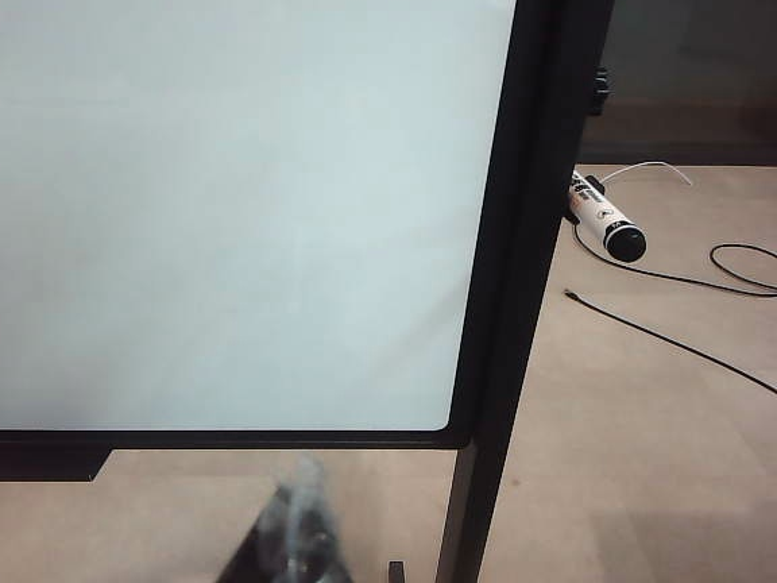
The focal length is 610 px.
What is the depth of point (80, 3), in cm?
25.4
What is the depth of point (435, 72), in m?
0.27
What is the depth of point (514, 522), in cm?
111.4
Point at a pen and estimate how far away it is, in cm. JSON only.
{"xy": [607, 219], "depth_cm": 26.3}
